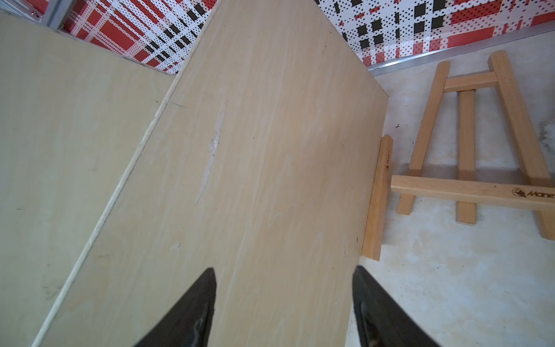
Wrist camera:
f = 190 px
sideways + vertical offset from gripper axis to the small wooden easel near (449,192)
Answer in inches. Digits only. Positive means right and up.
9.2, -2.2
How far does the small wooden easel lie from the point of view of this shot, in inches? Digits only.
10.6
